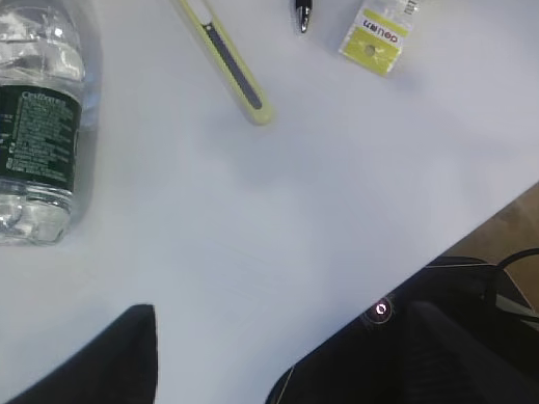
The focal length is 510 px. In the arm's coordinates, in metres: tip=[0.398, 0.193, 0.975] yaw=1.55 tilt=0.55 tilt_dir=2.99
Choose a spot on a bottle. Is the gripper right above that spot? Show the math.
Bottle: pixel (27, 79)
Going straight down, the gripper lands at: (249, 311)
Offset right in the picture: about -0.124 m
Offset up in the picture: about 0.124 m
Picture right, in the arm's axes = (cos(yaw), sin(yaw)) = (cos(1.55), sin(1.55)) = (0.021, 1.000)
Picture up, in the arm's axes = (-sin(yaw), cos(yaw)) = (-1.000, 0.021)
Move = offset right * picture right + offset up * picture up = -0.124 * (0.021, 1.000) + 0.124 * (-1.000, 0.021) = (-0.127, -0.121) m
Goal = tip + move = (0.398, 0.193) + (-0.127, -0.121) = (0.271, 0.072) m
Length of the move = sqrt((-0.127)^2 + (-0.121)^2) = 0.175 m
Lined up (within 0.02 m)? 0.175 >= 0.02, so no
